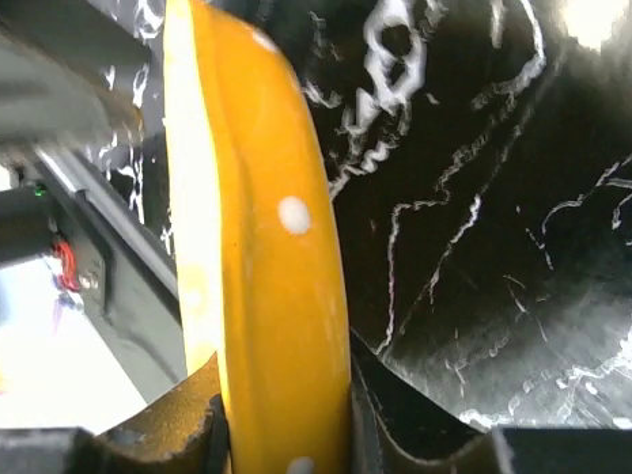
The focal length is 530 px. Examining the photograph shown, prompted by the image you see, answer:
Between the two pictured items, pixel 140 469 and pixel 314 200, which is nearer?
pixel 140 469

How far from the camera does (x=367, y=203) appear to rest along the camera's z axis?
207 mm

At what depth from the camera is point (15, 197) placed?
0.428 metres

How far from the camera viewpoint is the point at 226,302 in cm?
9.0

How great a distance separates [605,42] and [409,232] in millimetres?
85

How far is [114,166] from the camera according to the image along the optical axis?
0.360 m

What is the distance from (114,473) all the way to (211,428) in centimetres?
3.8

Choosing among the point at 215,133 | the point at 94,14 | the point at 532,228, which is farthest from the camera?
the point at 94,14

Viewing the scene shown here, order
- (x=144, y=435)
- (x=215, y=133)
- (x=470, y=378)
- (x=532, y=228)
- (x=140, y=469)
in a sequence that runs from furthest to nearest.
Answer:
(x=470, y=378)
(x=532, y=228)
(x=215, y=133)
(x=144, y=435)
(x=140, y=469)

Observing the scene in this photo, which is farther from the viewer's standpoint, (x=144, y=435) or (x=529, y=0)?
(x=529, y=0)

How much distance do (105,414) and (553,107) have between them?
51.4 centimetres

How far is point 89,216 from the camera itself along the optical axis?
0.416 m

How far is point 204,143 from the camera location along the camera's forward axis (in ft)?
0.319

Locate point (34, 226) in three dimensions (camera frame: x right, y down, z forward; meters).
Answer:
(-0.230, -0.009, 0.428)

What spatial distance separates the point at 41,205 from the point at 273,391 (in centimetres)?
41.4

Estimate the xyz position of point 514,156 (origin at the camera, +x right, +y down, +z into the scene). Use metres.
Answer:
(0.059, -0.024, 0.161)

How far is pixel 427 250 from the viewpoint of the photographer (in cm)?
19.3

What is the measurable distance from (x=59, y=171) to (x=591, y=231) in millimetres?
415

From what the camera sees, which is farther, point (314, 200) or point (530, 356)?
point (530, 356)

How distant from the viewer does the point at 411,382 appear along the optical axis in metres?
0.214

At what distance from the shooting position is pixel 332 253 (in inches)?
4.02

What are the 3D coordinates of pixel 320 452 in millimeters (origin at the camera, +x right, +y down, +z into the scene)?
(1, 39, 95)

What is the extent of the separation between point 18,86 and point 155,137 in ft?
0.401
